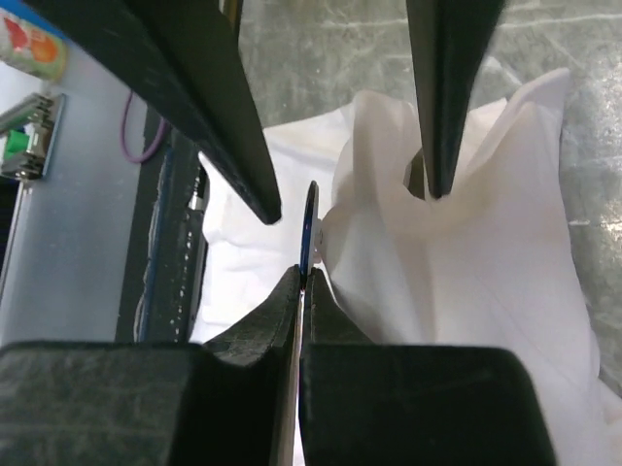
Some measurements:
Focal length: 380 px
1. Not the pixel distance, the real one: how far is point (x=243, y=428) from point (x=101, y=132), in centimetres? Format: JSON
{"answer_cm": 64.5}
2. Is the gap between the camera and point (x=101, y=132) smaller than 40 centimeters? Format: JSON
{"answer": false}
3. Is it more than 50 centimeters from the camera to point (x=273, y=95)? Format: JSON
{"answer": false}
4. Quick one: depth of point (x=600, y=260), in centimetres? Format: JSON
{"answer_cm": 20.3}
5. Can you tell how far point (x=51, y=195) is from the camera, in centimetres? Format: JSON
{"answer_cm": 65.5}
